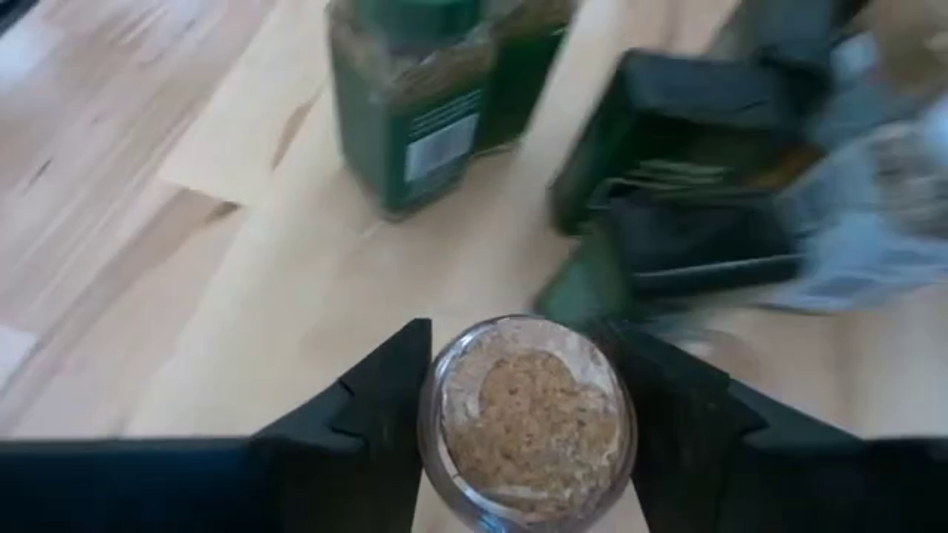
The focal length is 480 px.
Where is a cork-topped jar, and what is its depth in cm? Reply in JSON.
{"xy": [525, 416], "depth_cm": 7.6}
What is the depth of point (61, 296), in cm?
17.6
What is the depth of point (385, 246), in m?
0.206
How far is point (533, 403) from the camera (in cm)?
7.7
